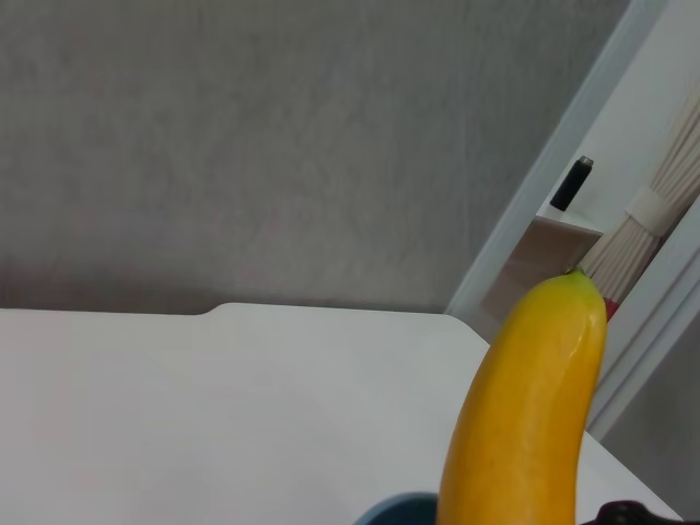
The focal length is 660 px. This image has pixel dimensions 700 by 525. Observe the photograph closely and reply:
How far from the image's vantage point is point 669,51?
4.627 ft

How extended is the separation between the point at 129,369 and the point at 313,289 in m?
0.23

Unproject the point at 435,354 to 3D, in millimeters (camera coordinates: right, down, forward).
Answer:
(96, 93, 687)

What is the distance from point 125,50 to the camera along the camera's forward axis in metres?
0.40

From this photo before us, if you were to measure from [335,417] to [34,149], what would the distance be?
276 millimetres

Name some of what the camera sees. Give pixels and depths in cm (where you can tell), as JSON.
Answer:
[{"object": "white shelf", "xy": [558, 234], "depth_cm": 147.8}, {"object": "broom", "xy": [656, 209], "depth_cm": 146.5}, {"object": "banana", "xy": [525, 416]}]

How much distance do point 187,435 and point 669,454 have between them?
1.15 m

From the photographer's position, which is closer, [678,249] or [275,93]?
[275,93]

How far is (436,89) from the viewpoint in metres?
0.57

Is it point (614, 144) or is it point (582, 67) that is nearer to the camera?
point (582, 67)

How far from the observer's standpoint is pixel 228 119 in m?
0.46

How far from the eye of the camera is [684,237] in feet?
4.22

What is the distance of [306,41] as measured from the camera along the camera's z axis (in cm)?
46.7

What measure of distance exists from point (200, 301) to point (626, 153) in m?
1.23

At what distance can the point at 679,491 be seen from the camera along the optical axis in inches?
49.15

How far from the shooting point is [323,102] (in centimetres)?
50.8

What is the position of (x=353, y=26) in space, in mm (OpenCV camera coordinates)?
(8, -172, 482)
